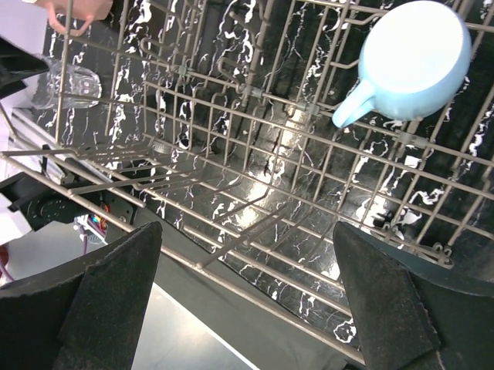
Operator: Should the light blue mug go left or right, in this view, to end up in line with the gripper? Format: JSON
Robot: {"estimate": "left"}
Operator: Is the handle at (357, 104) more than 30 cm from the gripper's fingertips in a straight line? Format: JSON
Robot: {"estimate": false}
